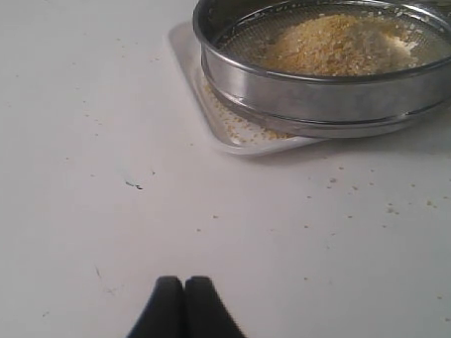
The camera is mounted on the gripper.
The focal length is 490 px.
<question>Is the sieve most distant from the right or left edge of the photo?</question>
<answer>left</answer>
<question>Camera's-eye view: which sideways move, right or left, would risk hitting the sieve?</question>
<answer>right</answer>
